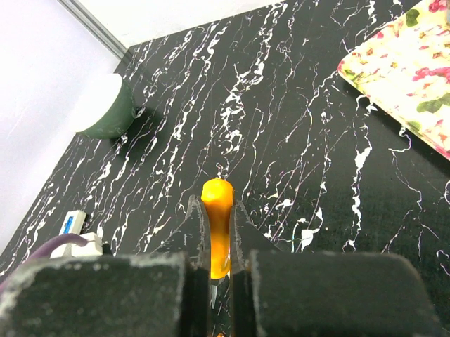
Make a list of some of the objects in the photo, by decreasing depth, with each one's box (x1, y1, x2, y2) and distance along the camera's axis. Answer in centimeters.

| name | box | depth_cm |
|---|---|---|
| green bowl | [72, 74, 136, 139] | 61.7 |
| white plastic device | [51, 211, 86, 258] | 51.0 |
| floral tray | [338, 0, 450, 160] | 33.2 |

